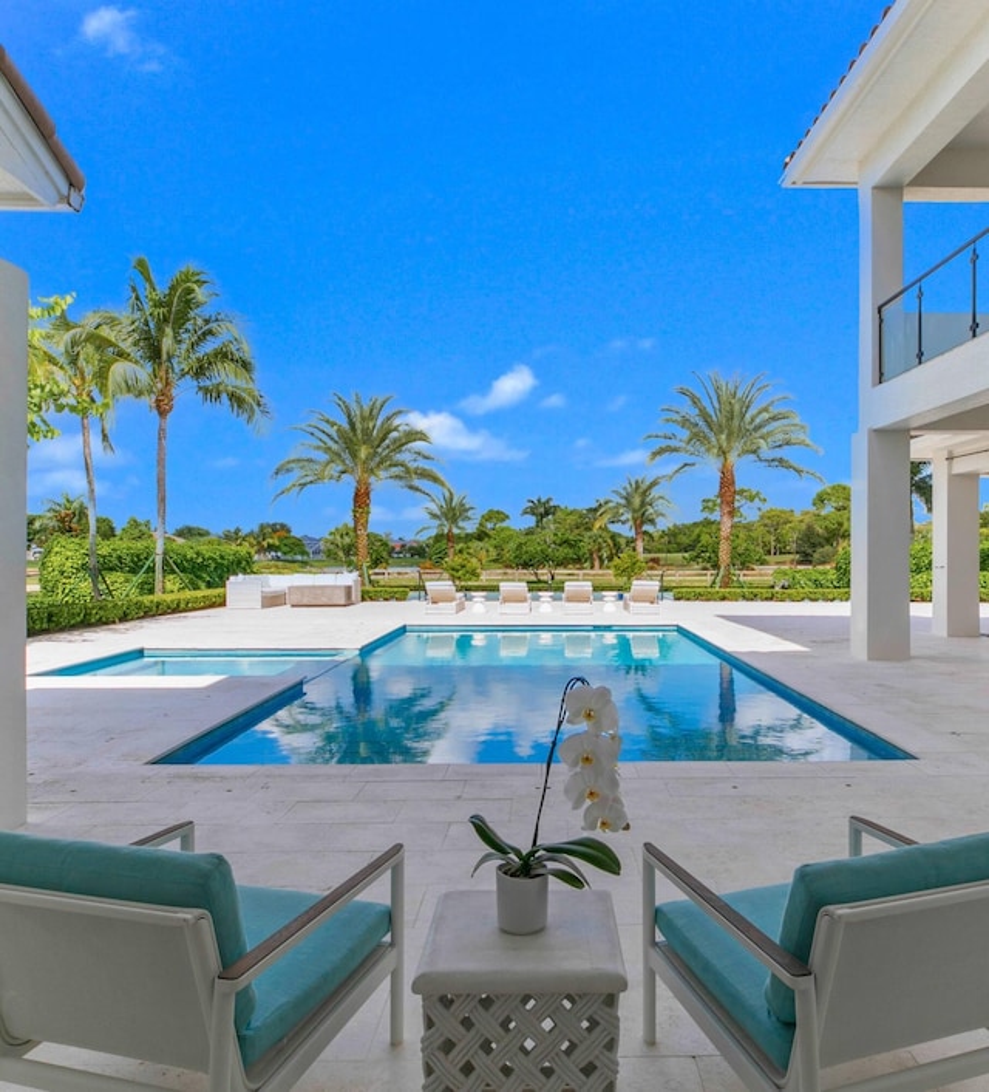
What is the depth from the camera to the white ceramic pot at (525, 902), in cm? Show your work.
Opposite edges: (522, 877), (522, 936)
Real size across the line of sight: about 15.5 cm
Apparent size = 936 - 877 = 59 px
Focal length: about 820 px
Distance from the camera = focal length * real size / apparent size = 820 * 15.5 / 59 = 215.4 cm
